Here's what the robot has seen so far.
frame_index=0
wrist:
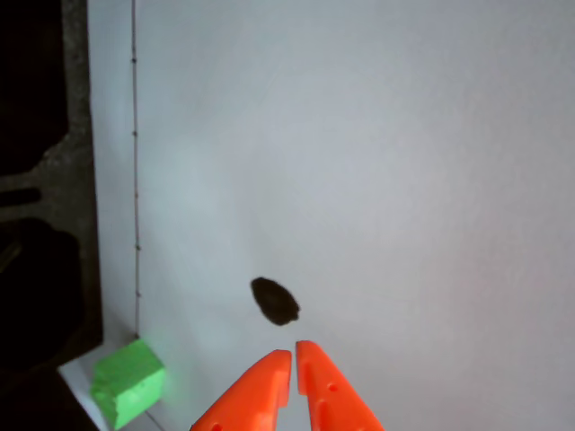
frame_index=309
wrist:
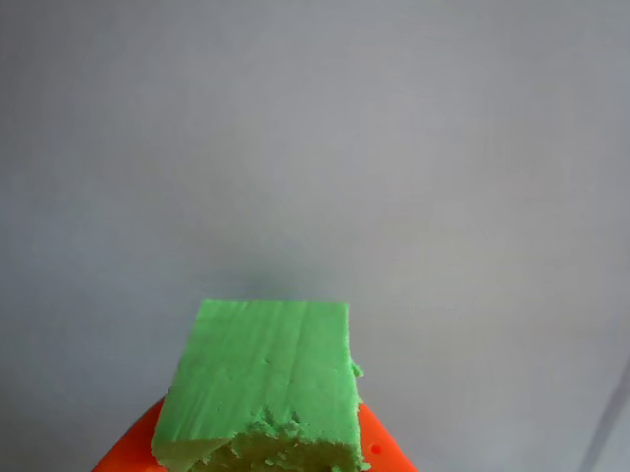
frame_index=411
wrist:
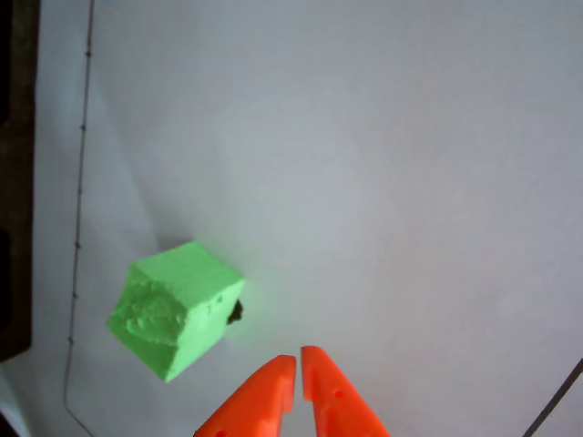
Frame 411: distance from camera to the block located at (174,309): 4.2 inches
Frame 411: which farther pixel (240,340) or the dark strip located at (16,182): the dark strip located at (16,182)
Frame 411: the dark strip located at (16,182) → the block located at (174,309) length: 5.8 inches
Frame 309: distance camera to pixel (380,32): 4.0 inches
